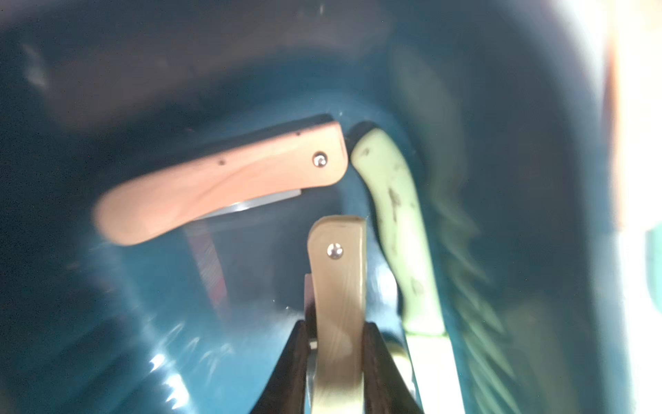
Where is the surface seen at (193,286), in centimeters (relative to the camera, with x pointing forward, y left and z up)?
(10.3, 6.2, -3.5)

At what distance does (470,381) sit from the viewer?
0.347 feet

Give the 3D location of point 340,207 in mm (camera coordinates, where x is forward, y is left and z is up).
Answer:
(99, -4, -2)

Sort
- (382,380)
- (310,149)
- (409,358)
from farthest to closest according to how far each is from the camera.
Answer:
1. (409,358)
2. (310,149)
3. (382,380)

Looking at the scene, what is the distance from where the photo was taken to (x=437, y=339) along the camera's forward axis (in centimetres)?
10.2

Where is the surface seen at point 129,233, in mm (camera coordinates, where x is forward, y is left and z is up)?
(91, 80, -11)

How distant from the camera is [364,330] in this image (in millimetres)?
85

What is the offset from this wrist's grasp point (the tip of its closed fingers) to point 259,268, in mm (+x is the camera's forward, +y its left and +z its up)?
(8, 32, 23)

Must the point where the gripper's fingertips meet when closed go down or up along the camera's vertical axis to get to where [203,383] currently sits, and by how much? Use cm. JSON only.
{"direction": "down", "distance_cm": 3.2}

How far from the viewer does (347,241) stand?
3.18 inches

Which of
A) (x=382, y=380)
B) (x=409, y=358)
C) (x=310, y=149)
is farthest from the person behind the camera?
(x=409, y=358)

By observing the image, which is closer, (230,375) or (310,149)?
(310,149)

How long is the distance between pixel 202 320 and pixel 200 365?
0.023 meters

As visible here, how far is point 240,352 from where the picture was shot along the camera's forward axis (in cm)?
11.1

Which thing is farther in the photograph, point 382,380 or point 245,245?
point 245,245

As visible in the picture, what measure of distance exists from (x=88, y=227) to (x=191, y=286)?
0.044 meters

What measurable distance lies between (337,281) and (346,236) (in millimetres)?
15

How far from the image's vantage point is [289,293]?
106 millimetres

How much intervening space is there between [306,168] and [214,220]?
0.046 m

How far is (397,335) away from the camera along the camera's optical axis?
109mm

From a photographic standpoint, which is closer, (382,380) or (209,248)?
(382,380)

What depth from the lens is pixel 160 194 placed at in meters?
0.089

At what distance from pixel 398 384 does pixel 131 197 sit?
11.0 centimetres

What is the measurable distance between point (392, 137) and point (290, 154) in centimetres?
4.0

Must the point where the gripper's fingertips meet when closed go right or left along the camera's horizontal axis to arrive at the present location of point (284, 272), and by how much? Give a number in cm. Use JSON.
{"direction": "left", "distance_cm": 2.1}

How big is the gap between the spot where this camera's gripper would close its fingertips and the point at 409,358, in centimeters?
4.2

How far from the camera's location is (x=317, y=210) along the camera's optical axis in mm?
99
